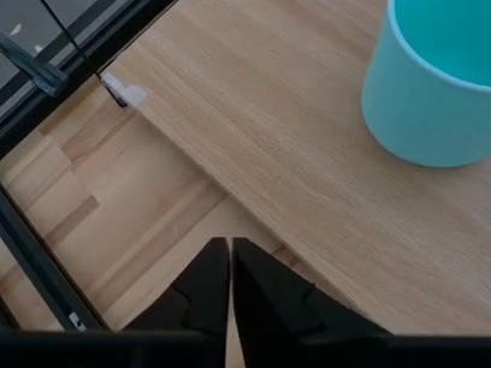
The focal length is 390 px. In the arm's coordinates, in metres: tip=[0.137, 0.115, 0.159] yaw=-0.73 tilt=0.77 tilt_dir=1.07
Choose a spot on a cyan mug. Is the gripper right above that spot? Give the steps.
Cyan mug: at (429, 123)
Where the gripper would land: (260, 309)
Gap right in the image: about 0.087 m
Gap up in the image: about 0.075 m
Image right, in the arm's axes = (cos(yaw), sin(yaw)) = (cos(-0.73), sin(-0.73)) = (0.745, -0.667)
Image up, in the arm's axes = (-sin(yaw), cos(yaw)) = (0.667, 0.745)
Move = gap right * image right + gap up * image up = 0.087 * (0.745, -0.667) + 0.075 * (0.667, 0.745) = (0.115, -0.002) m
Goal = tip + move = (0.137, 0.115) + (0.115, -0.002) = (0.252, 0.113) m
Length of the move = sqrt(0.115^2 + (-0.002)^2) = 0.115 m
Lined up (within 0.02 m)? 0.115 >= 0.02, so no
